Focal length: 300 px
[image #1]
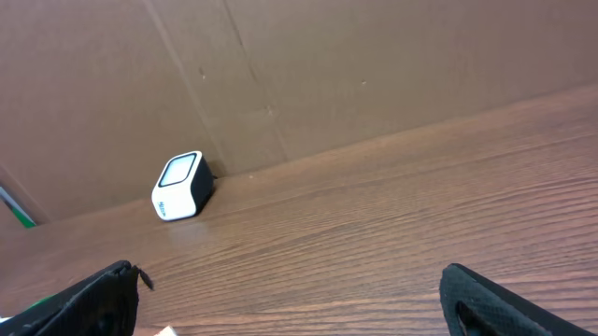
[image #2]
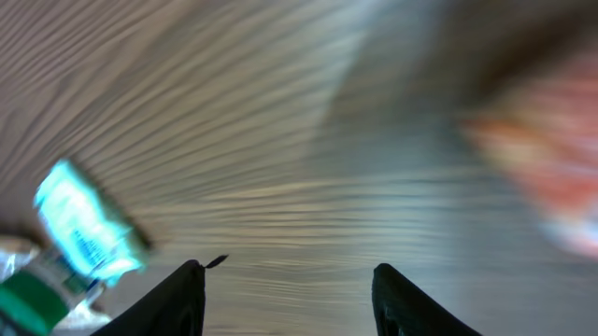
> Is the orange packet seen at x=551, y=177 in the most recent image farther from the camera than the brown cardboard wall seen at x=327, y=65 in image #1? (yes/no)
No
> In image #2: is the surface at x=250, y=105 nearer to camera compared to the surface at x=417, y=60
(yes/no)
No
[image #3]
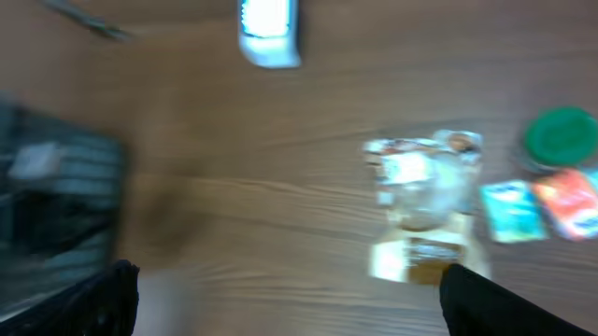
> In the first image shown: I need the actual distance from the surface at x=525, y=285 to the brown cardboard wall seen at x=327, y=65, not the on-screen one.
Around 44.4 centimetres
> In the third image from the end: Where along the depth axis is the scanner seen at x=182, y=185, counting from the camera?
Around 56.3 centimetres
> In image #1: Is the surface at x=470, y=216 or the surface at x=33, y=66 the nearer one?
The surface at x=470, y=216
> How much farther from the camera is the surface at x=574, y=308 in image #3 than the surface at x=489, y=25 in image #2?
24.6 centimetres
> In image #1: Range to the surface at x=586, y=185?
Around 32.9 centimetres
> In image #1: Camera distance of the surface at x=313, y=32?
Around 53.8 centimetres
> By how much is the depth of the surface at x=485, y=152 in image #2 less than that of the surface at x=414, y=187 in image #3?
27.3 centimetres
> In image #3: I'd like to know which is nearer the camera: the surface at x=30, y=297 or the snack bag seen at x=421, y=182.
The snack bag seen at x=421, y=182
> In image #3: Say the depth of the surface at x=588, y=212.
Around 35.2 centimetres
